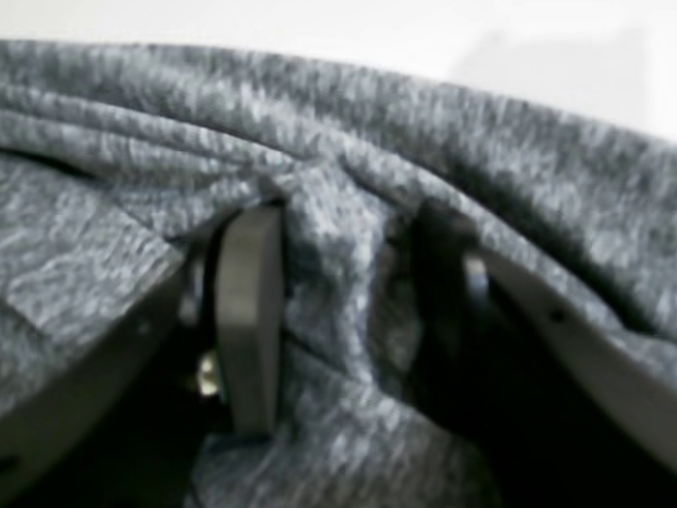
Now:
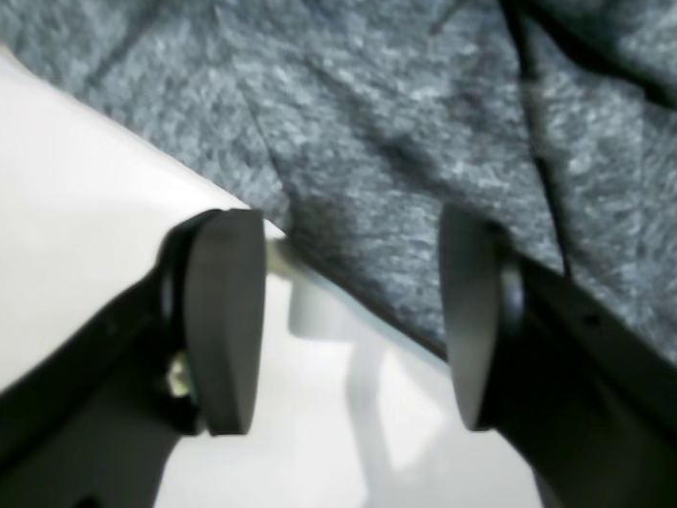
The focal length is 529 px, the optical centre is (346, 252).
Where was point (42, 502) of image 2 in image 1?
on the gripper
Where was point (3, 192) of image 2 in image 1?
out of view
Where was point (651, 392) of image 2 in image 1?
on the gripper
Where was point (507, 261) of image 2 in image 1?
on the gripper
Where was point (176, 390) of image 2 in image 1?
on the gripper
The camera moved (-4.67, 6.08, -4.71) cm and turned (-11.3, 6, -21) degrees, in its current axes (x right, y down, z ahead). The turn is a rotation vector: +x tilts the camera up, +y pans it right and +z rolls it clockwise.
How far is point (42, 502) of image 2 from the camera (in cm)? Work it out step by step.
Match in image 1: it moves with the camera, so can't triangulate
Estimated depth ≈ 5.9 cm
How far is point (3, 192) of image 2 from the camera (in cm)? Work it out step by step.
Match in image 1: out of view, so can't triangulate
Estimated depth ≈ 16.5 cm
